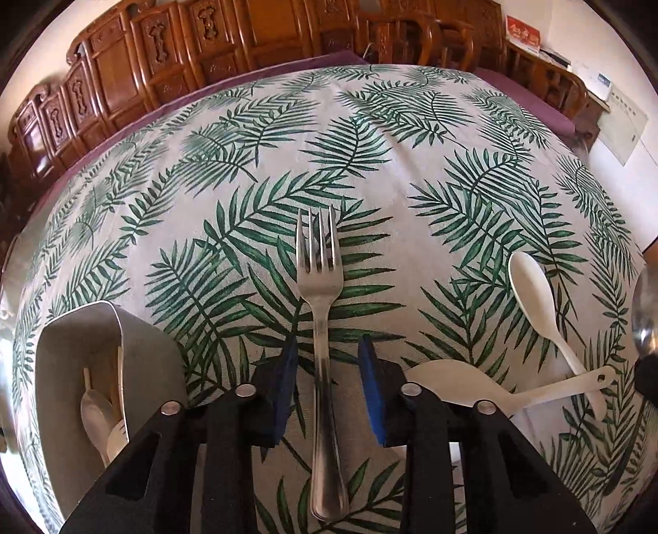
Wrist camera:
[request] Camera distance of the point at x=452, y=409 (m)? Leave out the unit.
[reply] 0.071
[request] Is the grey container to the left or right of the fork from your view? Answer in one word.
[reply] Left
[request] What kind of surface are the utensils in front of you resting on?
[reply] A table with a leaf-patterned cloth
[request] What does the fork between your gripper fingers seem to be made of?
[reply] It seems to be made of shiny metal.
